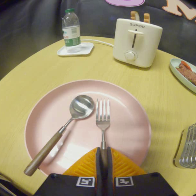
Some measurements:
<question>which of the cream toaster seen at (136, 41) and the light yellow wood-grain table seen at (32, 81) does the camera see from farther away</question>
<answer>the light yellow wood-grain table</answer>
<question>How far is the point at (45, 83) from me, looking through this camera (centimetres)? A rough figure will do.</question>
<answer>27 centimetres</answer>
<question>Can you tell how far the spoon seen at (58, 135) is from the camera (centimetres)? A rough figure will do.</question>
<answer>14 centimetres</answer>
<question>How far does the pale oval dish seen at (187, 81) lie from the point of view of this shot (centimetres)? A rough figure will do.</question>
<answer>22 centimetres</answer>
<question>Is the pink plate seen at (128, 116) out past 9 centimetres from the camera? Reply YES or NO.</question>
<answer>YES</answer>
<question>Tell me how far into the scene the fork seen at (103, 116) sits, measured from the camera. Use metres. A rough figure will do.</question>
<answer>0.18 metres</answer>
